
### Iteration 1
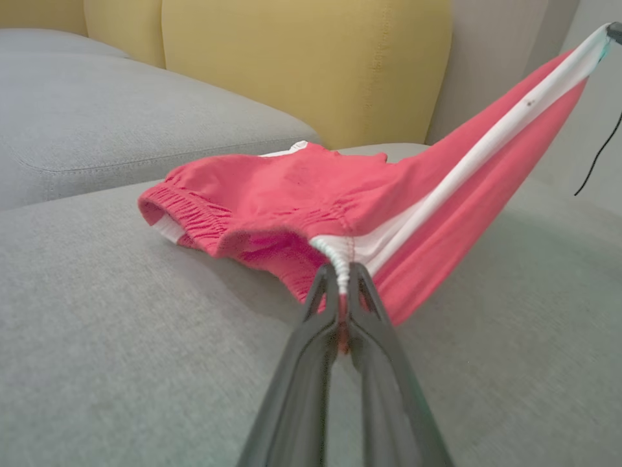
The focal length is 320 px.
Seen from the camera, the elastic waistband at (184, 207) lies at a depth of 18.8 cm.
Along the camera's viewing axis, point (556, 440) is 13.0 cm out.
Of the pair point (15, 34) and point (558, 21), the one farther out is point (15, 34).

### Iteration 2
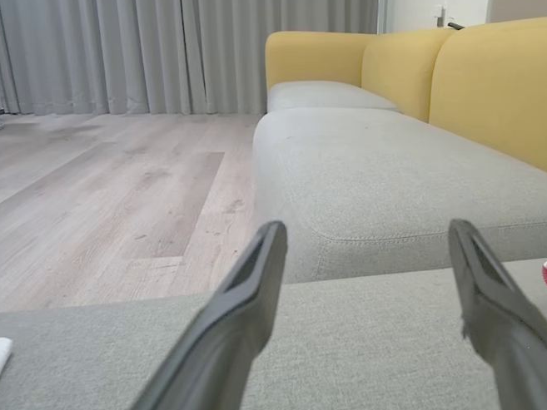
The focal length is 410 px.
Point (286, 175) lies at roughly 79.4 cm from the camera.
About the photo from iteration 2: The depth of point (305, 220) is 59.7 cm.
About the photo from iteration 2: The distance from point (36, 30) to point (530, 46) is 361.4 cm.
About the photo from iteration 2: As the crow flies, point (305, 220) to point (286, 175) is 21.2 cm.
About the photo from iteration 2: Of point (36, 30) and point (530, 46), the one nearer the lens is point (530, 46).
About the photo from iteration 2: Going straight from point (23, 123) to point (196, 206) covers 224.4 cm.
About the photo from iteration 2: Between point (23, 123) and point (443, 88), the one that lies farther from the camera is point (23, 123).
